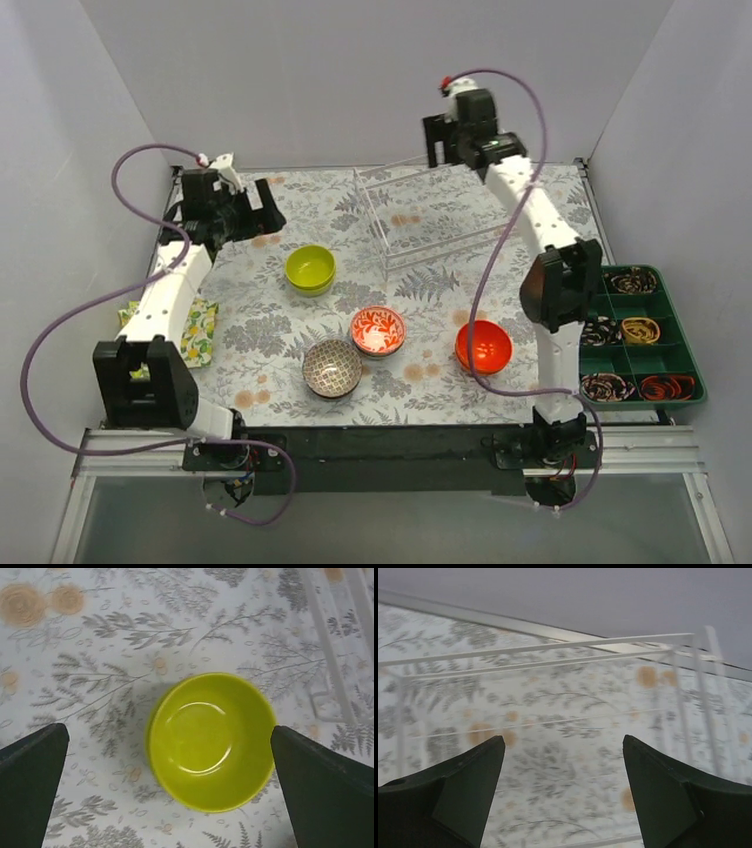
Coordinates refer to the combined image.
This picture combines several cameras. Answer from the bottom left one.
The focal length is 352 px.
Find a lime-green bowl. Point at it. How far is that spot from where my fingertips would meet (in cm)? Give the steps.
Where the fingertips would meet: at (168, 732), depth ≈ 14.9 cm
Lime-green bowl: at (209, 742), depth ≈ 32.8 cm
Ahead = object depth − fingertip depth = 32.8 − 14.9 = 17.9 cm
Right of the fingertips ≈ 3.7 cm
Down from the fingertips ≈ 3.0 cm
Total distance = √(ahead² + right² + down²) = √(17.9² + 3.7² + 3.0²) = 18.5 cm
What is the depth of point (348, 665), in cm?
43.2
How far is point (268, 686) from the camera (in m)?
0.39
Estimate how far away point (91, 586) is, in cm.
33.0
